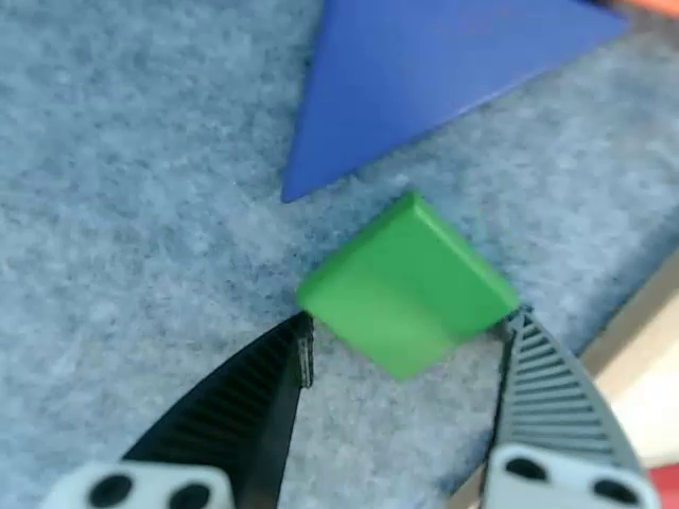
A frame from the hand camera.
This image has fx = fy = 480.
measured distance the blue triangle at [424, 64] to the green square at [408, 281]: 4.2 cm
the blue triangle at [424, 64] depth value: 7.8 cm
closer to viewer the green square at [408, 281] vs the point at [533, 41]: the point at [533, 41]
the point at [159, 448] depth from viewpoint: 8.3 cm
